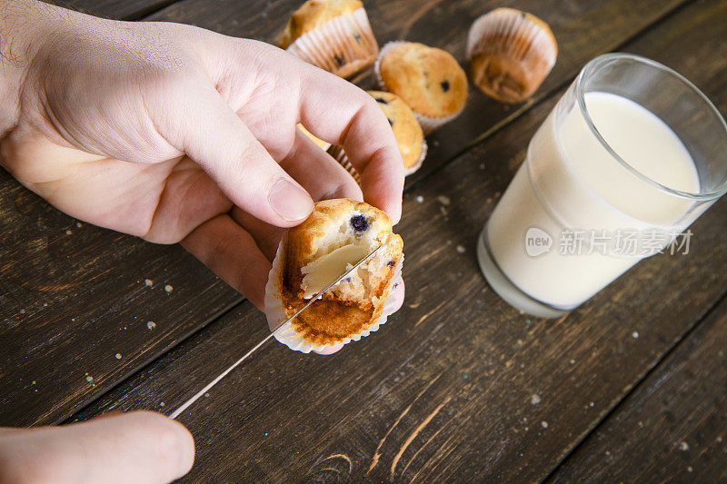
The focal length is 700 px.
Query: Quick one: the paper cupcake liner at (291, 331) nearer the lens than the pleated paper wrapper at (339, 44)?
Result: Yes.
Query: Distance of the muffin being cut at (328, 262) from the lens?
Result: 25.2 centimeters.
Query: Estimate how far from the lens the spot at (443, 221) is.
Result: 33.5 centimeters.
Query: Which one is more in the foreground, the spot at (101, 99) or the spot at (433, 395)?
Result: The spot at (101, 99).
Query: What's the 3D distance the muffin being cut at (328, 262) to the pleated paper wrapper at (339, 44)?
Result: 13.9 centimeters.
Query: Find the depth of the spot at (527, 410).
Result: 30.5 centimeters.
